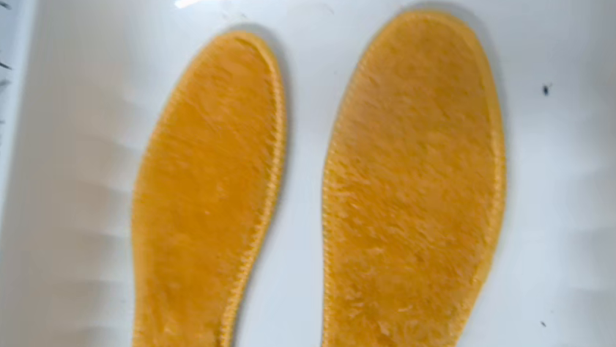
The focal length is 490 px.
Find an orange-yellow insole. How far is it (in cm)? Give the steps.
Position in the image: (414, 163)
Edges: (324, 288), (470, 309)
Apparent size = √((470 - 324)² + (309 - 288)²) = 148 px
Actual size ≈ 6.2 cm
Distance = focal length · actual size / apparent size = 490 · 6.2 / 148 = 20.5 cm
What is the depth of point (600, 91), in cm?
20.2
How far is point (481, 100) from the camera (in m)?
0.211
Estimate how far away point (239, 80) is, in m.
0.242
